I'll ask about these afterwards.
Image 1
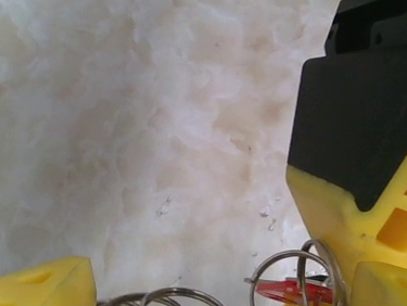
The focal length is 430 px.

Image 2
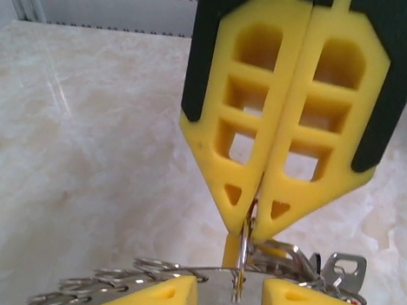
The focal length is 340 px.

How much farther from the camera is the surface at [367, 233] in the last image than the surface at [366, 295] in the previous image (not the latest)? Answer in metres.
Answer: 0.194 m
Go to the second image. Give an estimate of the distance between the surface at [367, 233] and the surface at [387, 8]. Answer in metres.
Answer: Approx. 0.254 m
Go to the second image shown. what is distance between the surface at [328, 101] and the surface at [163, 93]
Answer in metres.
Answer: Approx. 0.400 m
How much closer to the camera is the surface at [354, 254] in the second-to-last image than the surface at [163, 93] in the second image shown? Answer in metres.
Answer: 0.372 m
